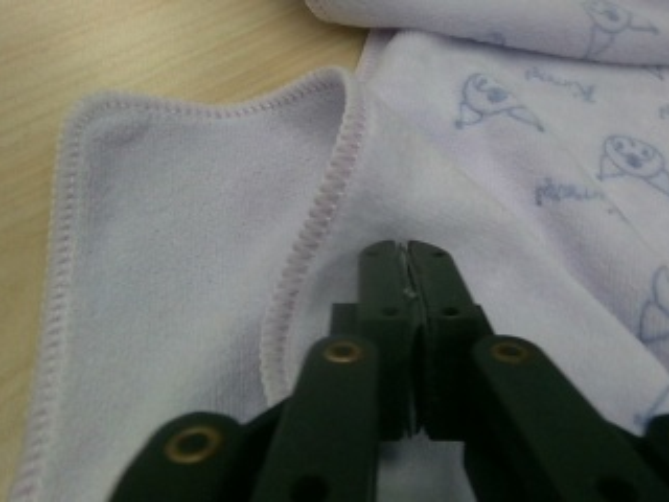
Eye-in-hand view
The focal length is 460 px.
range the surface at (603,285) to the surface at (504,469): 7.2 centimeters
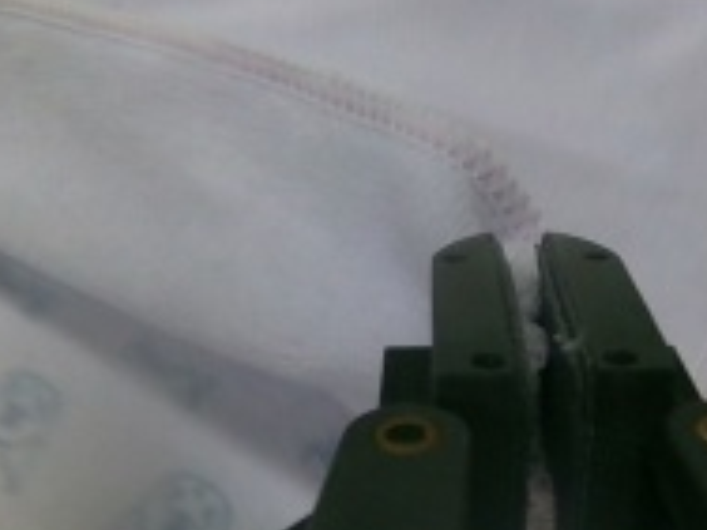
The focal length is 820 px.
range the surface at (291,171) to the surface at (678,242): 8.3 centimeters
